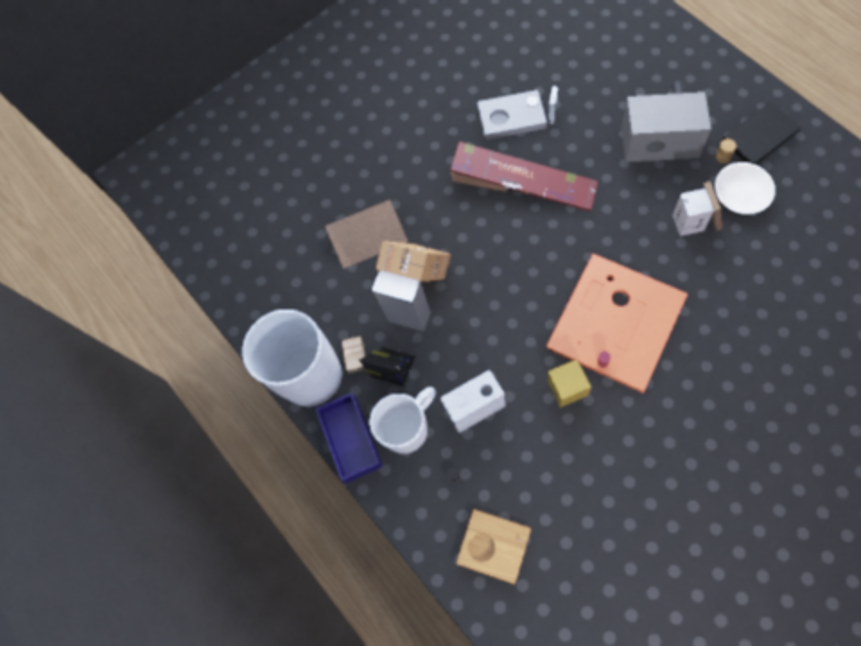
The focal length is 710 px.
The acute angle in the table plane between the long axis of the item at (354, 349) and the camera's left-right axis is 79 degrees.
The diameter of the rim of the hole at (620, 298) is 3.2 cm.
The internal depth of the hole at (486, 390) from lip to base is 3.7 cm.
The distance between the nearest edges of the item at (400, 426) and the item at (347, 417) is 1.4 cm.
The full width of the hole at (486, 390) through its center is 2.1 cm.
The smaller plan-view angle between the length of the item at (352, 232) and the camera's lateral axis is 22 degrees.
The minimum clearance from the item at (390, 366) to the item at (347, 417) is 4.1 cm.
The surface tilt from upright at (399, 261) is 64 degrees.
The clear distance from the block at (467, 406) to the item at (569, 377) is 8.0 cm.
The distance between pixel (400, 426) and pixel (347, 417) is 9.1 cm.
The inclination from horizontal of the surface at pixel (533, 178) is 10 degrees.
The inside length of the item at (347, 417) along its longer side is 11.7 cm.
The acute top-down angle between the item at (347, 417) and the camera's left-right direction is 68 degrees.
